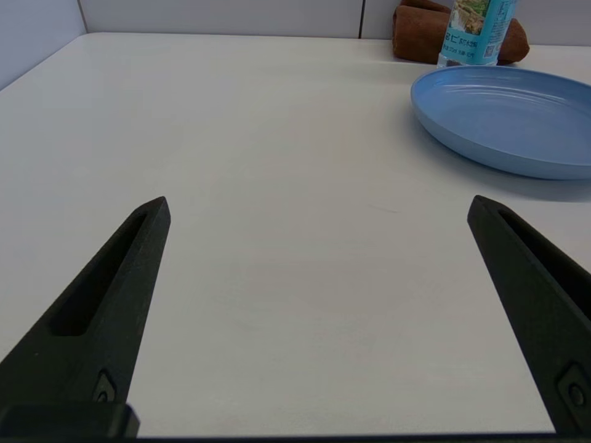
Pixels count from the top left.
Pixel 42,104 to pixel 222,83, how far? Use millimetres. 186
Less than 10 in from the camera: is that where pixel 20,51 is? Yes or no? No.
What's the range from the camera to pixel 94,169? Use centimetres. 31.4
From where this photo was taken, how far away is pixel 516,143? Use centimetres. 35.9
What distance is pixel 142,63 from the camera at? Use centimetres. 49.5
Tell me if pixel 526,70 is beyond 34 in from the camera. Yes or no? No.
